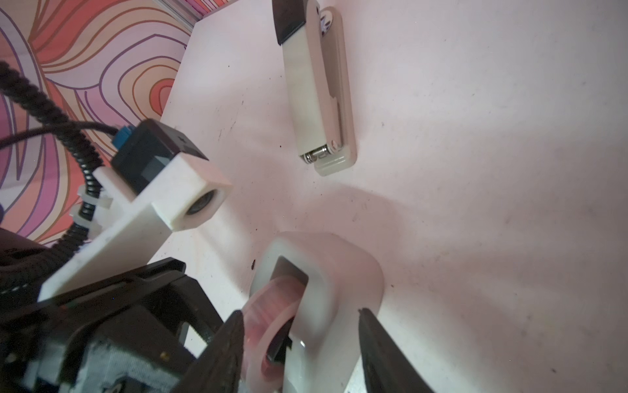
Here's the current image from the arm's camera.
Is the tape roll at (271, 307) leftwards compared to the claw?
yes

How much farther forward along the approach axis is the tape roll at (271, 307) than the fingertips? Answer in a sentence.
The axial distance from the jaws to the tape roll at (271, 307) is 1.2 centimeters.

